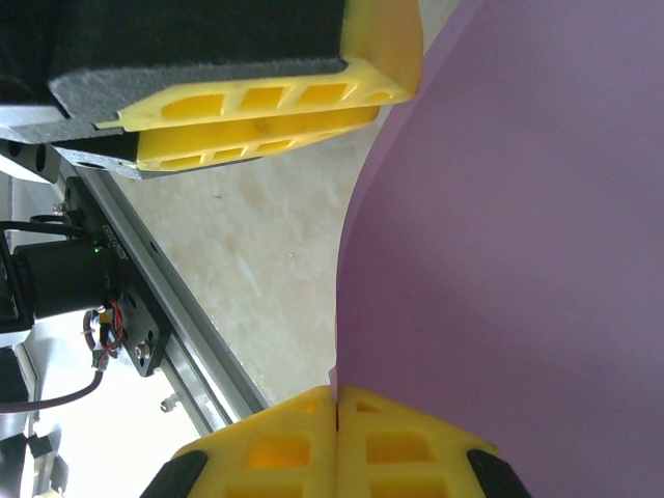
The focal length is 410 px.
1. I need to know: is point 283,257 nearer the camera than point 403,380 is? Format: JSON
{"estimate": false}
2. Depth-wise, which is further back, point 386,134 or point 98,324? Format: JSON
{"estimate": "point 98,324"}
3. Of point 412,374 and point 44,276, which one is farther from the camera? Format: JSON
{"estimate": "point 44,276"}
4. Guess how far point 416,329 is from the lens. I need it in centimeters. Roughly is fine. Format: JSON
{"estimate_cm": 16}
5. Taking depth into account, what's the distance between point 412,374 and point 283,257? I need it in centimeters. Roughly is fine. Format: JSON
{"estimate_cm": 9}
